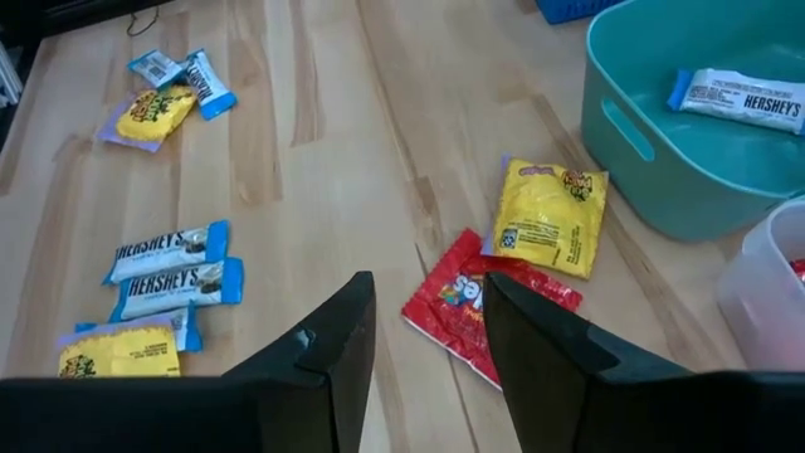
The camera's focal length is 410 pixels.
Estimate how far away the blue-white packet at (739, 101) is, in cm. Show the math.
Real size ~ 3.0 cm
Opposite edges: (736, 120), (744, 75)
Size in pixels = sqrt((744 - 736)**2 + (120 - 75)**2) = 46 px
Distance from the camera = focal length * real size / size in pixels = 410 * 3.0 / 46 = 26.7 cm
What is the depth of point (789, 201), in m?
0.181
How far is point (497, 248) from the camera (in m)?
0.254
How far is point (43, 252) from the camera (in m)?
0.325
